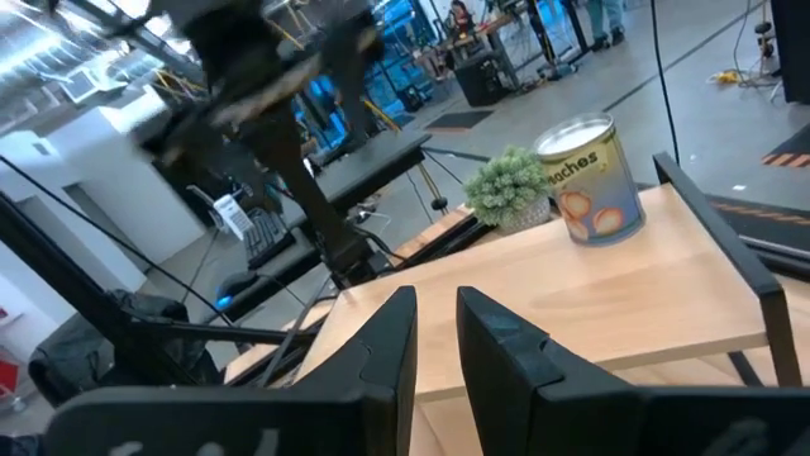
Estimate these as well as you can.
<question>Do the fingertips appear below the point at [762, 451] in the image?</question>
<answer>No.</answer>
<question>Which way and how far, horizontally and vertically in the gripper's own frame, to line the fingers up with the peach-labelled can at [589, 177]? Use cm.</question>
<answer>In the tool frame, pointing the fingers straight at the peach-labelled can at [589, 177] calls for a shift of 14.4 centimetres to the right and 2.2 centimetres down.</answer>
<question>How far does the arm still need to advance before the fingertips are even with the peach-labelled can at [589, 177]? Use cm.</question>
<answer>Roughly 23.6 centimetres ahead of the tips.</answer>
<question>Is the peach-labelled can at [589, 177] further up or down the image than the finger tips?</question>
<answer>In the image, the peach-labelled can at [589, 177] appears further up.</answer>
